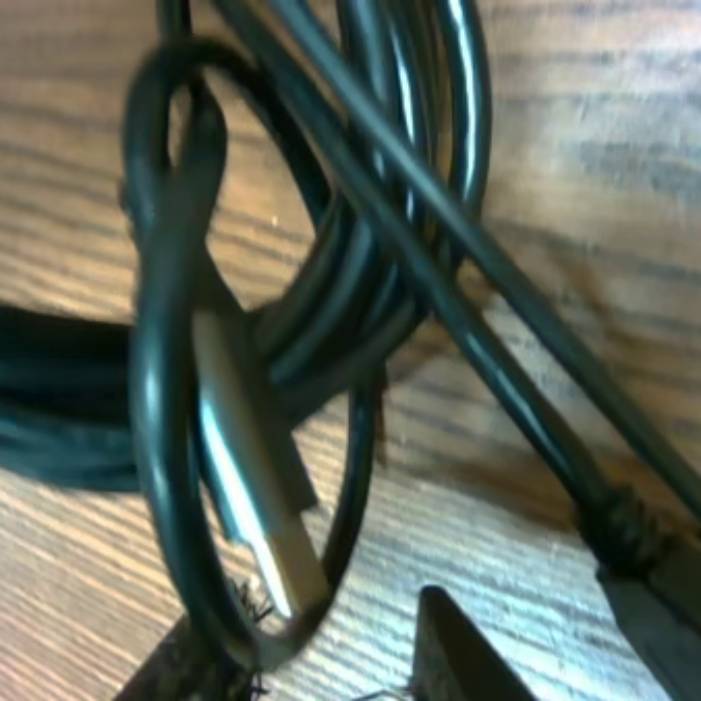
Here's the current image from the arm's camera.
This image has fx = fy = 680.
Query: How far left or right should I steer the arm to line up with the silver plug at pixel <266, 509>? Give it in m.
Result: Left: 0.007 metres.
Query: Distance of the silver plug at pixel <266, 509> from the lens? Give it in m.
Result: 0.064 metres.
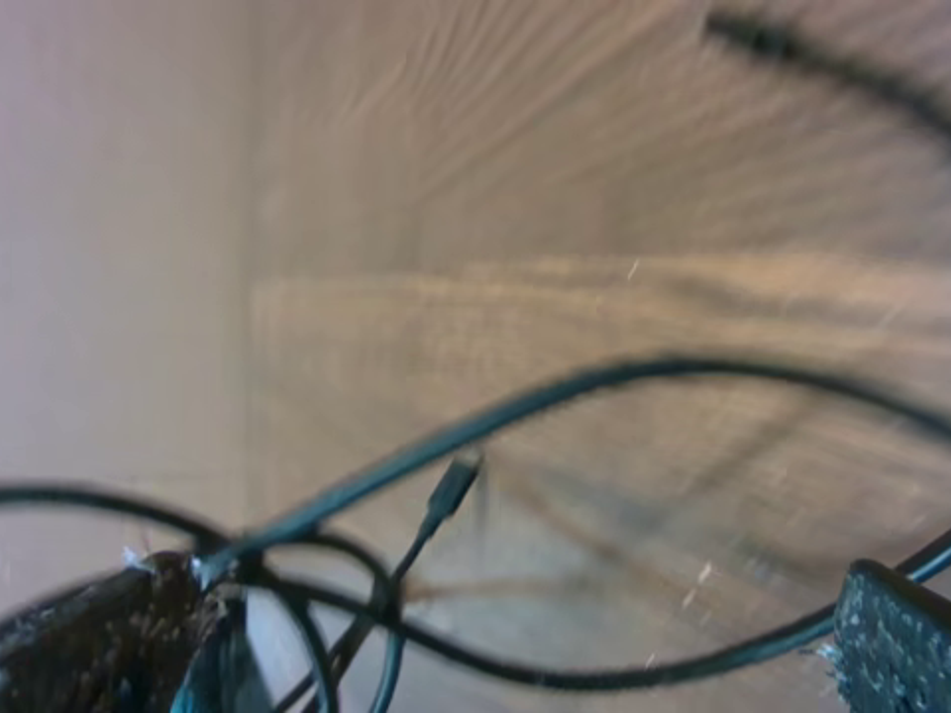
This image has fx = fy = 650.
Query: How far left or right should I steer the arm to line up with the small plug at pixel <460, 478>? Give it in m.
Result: Left: 0.031 metres.
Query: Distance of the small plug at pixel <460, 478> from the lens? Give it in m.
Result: 0.291 metres.
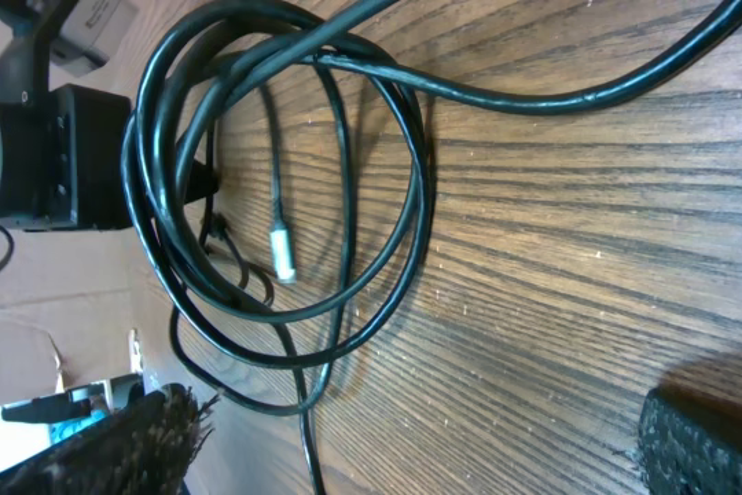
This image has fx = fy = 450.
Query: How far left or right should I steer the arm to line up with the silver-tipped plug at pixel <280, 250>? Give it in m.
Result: Left: 0.074 metres.
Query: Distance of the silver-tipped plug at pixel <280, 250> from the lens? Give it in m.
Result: 0.228 metres.
